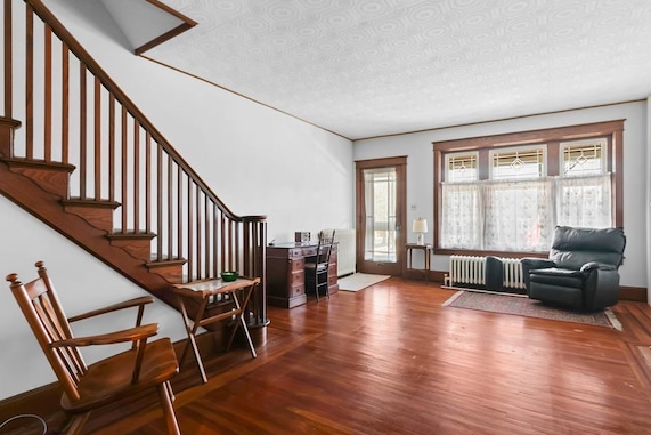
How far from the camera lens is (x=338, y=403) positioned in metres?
2.12

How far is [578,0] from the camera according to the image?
2490mm

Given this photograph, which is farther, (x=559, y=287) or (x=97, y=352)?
(x=559, y=287)

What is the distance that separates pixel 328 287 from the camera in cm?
520

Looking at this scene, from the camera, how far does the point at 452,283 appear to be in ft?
18.8

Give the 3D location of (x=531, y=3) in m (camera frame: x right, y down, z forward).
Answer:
(1.59, -1.64, 2.54)

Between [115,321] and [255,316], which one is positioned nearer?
[115,321]

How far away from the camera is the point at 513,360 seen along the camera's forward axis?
2.74 meters

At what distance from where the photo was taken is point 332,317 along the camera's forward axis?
3.96m

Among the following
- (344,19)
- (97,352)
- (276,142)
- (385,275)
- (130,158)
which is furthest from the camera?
(385,275)

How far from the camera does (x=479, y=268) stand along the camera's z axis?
5.52 m

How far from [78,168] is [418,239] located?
5359 millimetres

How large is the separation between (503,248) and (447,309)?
2.11 metres

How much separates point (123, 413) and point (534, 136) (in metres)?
6.32

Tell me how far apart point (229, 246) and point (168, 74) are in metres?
2.06

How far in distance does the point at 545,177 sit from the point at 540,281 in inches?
74.3

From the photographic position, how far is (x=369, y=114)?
5.44 metres

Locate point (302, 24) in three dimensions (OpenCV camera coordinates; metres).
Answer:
(-0.19, -1.66, 2.86)

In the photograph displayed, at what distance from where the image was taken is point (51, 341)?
1.46 meters

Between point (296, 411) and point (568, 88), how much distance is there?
4.95 metres

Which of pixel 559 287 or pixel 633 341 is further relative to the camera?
pixel 559 287

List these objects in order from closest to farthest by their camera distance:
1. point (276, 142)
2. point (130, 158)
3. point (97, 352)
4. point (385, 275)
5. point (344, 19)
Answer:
point (97, 352) → point (344, 19) → point (130, 158) → point (276, 142) → point (385, 275)

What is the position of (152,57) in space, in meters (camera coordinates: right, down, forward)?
(-1.80, -1.66, 3.47)
